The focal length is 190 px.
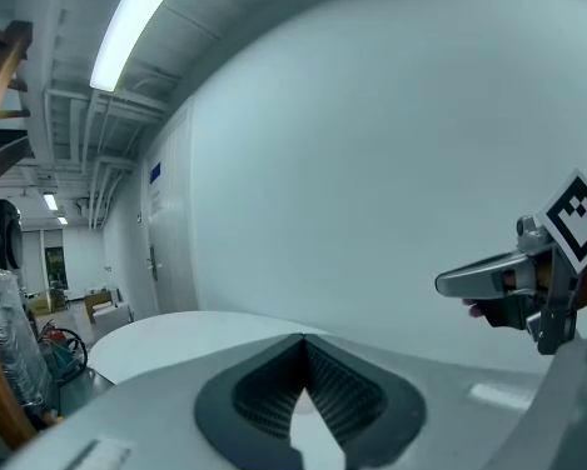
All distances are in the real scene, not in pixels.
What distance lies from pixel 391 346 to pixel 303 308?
312 mm

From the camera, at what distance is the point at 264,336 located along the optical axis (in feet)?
1.870

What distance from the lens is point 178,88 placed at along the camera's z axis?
3.818ft

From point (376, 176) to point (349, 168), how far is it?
8.2 centimetres

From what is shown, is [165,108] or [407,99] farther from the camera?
[165,108]

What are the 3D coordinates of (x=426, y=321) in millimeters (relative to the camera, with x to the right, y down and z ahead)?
(359, 236, 420)

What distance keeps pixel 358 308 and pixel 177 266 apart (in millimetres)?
1171

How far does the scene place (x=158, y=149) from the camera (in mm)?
1337

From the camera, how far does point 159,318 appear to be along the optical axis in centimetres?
74.2

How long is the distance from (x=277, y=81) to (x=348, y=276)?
0.787m

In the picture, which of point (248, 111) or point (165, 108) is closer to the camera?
point (248, 111)

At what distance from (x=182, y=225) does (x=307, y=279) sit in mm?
887

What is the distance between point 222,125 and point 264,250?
0.657 metres

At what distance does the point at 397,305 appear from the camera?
46.5cm

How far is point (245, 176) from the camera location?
29.75 inches

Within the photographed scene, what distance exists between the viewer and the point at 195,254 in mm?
1002

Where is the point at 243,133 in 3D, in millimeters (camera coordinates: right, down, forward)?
(-218, -441, 755)

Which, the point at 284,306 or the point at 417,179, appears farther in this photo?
the point at 284,306

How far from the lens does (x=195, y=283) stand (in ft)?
3.326

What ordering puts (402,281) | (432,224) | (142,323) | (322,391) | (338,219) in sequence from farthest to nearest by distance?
(142,323)
(338,219)
(402,281)
(432,224)
(322,391)

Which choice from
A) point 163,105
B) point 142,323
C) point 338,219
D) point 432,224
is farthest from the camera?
point 163,105

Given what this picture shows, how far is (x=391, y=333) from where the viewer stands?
0.473 meters

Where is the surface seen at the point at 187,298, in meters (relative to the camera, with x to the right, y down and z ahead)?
(-0.693, 0.406, 1.111)
